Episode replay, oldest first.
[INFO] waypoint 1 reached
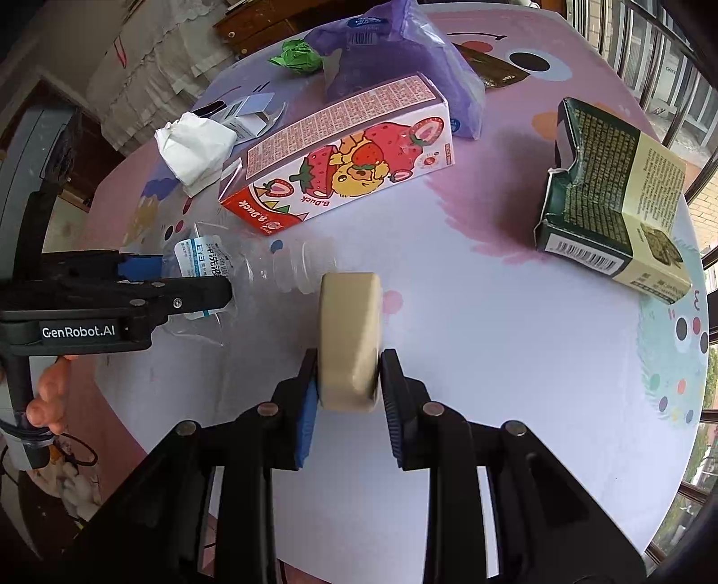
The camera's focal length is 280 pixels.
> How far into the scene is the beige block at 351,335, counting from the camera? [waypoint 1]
10.9 cm.
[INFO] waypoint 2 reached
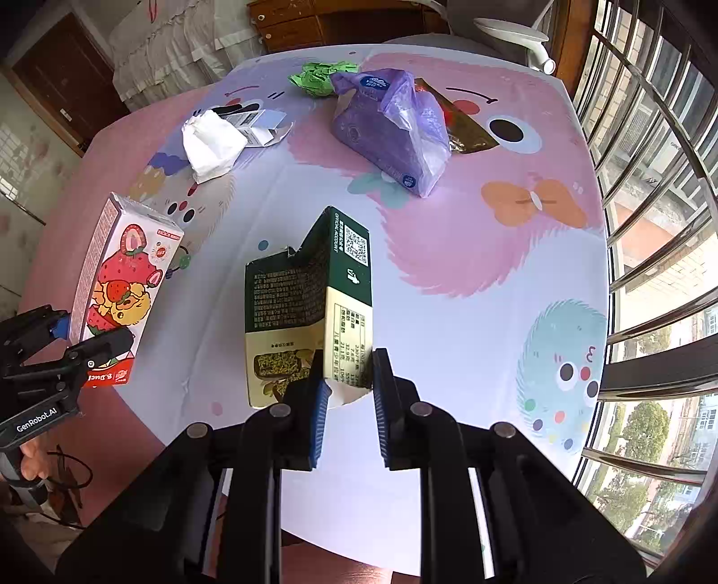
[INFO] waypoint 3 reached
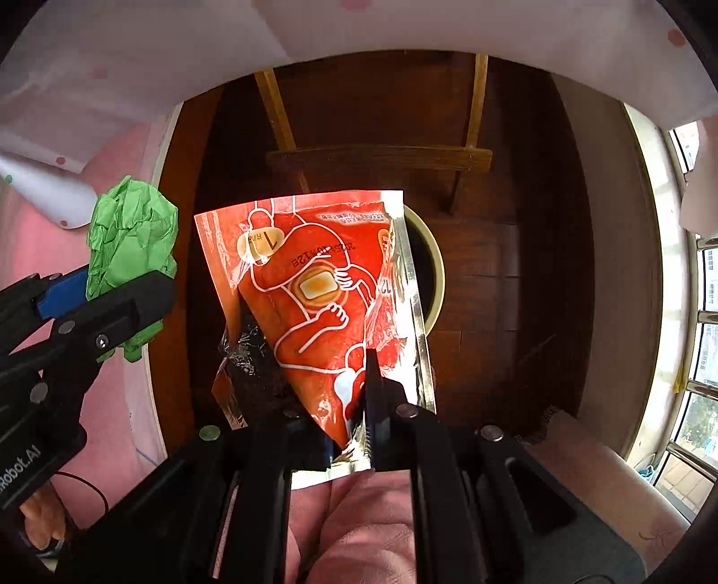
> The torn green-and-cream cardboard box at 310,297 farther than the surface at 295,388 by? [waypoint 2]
4.8 cm.
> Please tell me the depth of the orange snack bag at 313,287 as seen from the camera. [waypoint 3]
9.9 cm.
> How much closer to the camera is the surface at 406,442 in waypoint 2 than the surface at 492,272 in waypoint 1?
6.0 cm.
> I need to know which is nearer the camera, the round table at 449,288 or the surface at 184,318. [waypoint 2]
The round table at 449,288.
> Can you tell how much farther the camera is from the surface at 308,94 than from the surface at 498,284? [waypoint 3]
9.4 cm.
